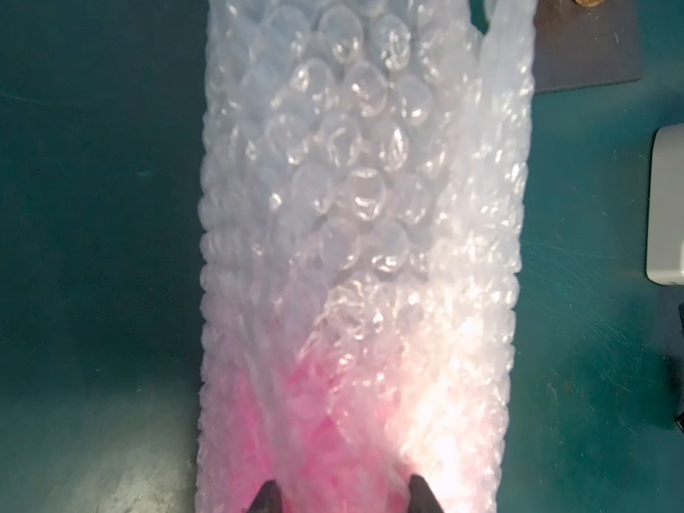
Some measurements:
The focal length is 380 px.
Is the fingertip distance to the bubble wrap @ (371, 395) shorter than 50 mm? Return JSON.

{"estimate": true}

